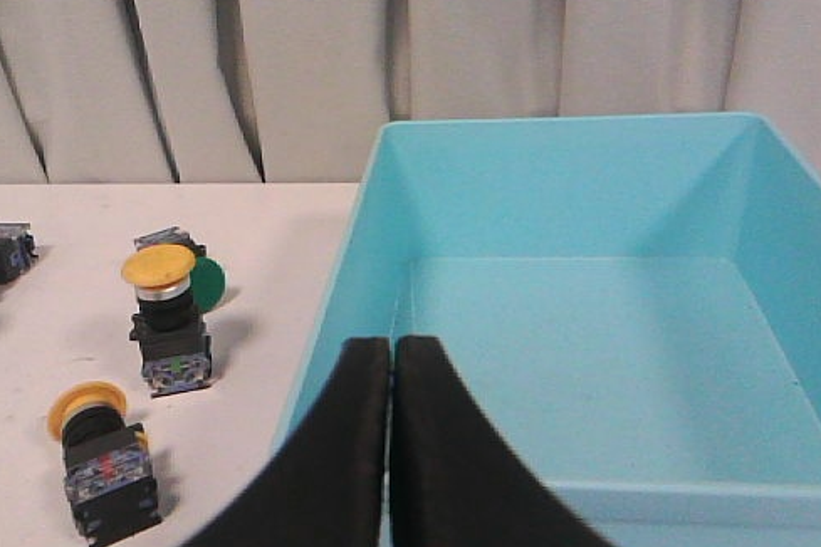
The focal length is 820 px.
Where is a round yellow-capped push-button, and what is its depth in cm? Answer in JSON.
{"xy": [153, 267], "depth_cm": 44.0}
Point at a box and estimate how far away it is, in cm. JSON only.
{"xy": [672, 321], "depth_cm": 49.8}
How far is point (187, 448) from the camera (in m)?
0.431
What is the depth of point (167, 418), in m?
0.452
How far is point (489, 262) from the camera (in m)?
0.571
